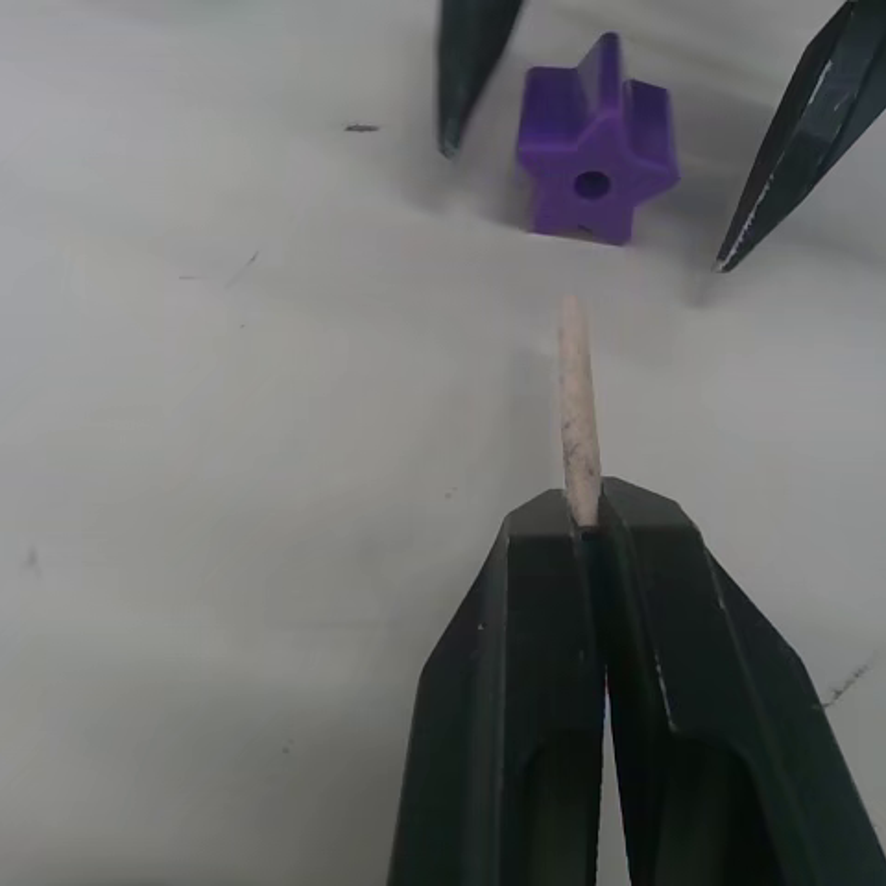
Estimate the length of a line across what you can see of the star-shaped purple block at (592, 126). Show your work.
Physical size ≈ 3.8 cm
Endpoints: (584, 57), (606, 242)
Size in the image = √((606 - 584)² + (242 - 57)²) = 186 px
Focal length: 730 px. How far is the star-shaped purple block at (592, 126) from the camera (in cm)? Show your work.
Depth = focal length · physical size / size in the image = 730 · 3.8 / 186 = 14.9 cm
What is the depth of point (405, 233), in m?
0.154
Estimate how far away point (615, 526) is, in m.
0.077
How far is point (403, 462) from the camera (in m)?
0.126
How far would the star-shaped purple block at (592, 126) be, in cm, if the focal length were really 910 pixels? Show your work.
Depth = focal length · physical size / size in the image = 910 · 3.8 / 186 = 18.6 cm
